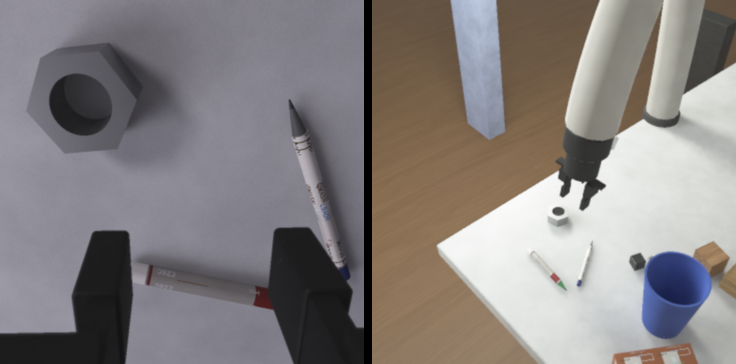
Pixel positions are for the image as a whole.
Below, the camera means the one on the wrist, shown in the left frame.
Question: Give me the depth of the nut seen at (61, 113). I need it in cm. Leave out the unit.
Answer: 16.5

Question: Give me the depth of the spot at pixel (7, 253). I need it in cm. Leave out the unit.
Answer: 21.6

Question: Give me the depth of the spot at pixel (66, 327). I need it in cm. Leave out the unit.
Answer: 24.0

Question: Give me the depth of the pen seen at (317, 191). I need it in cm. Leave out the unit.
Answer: 18.4

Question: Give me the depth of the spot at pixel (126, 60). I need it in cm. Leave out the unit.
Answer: 16.6

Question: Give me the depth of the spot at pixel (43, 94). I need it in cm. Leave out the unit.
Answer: 15.3

